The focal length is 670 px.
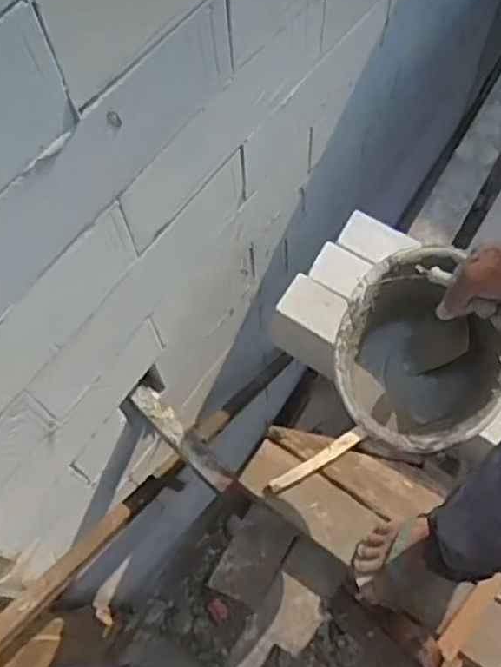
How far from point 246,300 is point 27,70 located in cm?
128.4

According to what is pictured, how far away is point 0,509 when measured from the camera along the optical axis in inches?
55.90

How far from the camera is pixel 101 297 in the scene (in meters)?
1.230

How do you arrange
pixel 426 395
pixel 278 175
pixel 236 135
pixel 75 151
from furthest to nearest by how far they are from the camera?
1. pixel 278 175
2. pixel 236 135
3. pixel 426 395
4. pixel 75 151

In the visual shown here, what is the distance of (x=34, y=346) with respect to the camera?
1134mm

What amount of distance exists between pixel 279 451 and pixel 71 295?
556 mm

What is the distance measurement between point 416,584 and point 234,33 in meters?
1.059

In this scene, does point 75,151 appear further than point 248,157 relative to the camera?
No

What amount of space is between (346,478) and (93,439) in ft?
1.918

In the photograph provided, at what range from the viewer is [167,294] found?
1.482 m

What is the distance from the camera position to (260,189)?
1.558 metres

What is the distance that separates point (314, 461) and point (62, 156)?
82.9cm

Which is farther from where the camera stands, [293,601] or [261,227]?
[261,227]

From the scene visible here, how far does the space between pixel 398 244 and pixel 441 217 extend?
30.9cm

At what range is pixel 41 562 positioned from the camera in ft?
5.493

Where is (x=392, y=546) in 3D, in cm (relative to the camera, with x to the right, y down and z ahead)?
(27.5, 40.2, 134.5)

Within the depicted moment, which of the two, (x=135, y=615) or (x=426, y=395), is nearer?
(x=426, y=395)

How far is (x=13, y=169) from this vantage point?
823mm

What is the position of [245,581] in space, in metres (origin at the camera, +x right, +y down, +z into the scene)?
(-0.007, 0.497, 1.461)

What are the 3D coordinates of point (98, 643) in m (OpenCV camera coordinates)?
(-0.517, 1.055, 2.544)

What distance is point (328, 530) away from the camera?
139.4 centimetres

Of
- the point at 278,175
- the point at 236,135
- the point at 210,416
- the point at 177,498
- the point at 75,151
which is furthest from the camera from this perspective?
the point at 177,498

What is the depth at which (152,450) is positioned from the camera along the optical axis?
194.8 centimetres
